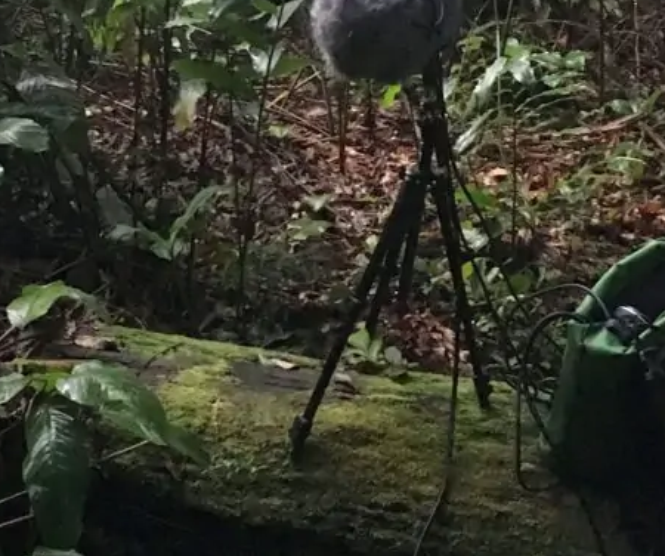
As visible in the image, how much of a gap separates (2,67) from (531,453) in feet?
4.63

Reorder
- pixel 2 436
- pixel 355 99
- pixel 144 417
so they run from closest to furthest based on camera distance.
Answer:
pixel 144 417, pixel 2 436, pixel 355 99

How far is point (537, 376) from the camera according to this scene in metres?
2.60

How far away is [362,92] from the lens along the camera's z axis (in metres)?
3.92

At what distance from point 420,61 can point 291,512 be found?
0.87m

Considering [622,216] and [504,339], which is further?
[622,216]

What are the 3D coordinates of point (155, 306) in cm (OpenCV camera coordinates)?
(-41, 6, 295)

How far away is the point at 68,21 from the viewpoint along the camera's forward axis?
309 cm

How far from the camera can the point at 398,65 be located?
198 cm

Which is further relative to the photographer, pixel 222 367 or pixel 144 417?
pixel 222 367

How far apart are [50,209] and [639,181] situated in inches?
67.6

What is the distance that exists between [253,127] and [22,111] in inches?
39.1

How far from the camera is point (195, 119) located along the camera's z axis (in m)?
3.36

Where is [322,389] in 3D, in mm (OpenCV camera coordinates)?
(-16, 196, 2308)

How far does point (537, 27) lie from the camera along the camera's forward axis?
14.1ft

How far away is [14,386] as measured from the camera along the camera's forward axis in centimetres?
187

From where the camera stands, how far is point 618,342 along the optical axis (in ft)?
7.18

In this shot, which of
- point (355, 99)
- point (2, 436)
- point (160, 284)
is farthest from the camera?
point (355, 99)

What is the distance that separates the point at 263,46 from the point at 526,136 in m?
1.28

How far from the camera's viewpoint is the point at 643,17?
4358 mm

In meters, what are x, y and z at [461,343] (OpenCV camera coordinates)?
(0.26, 0.13, 2.60)

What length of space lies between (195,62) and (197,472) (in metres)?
0.96

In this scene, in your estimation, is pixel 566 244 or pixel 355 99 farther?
pixel 355 99
